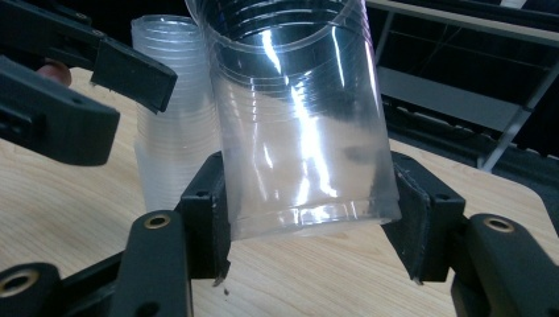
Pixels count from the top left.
> Kindly provide the distance between point x=62, y=178 and point x=277, y=82. Give it in mm. A rough figure will do. Spell it out.
three hundred thirty-three millimetres
> Is point x=78, y=202 nearer to the point the photo was taken from than point x=414, y=37? Yes or no?
yes
> Along the viewing direction, how far away is point x=62, y=178? Give it in mm. A rough figure will do. Spell it out.
three hundred eleven millimetres
> 50 millimetres: is point x=277, y=82 farther than that from the camera? Yes or no?
yes
> Does point x=295, y=201 sit beyond the 130 millimetres mark from the camera? Yes or no?
no
